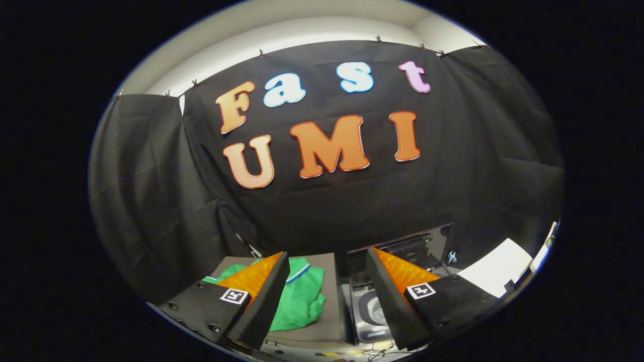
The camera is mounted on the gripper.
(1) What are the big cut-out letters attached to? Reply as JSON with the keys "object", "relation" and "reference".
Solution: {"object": "cut-out letters", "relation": "on", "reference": "black curtain"}
(2) Is it the case that the spot near (329, 296) lies farther from the camera than the spot at (189, 159)? (yes/no)
Solution: No.
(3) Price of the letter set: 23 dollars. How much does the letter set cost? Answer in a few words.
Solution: 23 dollars
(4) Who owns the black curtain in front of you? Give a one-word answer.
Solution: Unknown
(5) how far apart the spot near (329, 296) and the green garment near (302, 301)
(Unit: millimetres) Digits only.
Solution: 64
(6) From this vantage point, how far off is the black cloth wall near (352, 201)? (Unit: millimetres) Digits only.
Solution: 876
(7) please estimate depth for the green garment near (302, 301)
(Unit: millimetres) Digits only.
Solution: 253
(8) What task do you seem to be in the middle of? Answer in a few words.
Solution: Possibly handling green cloth
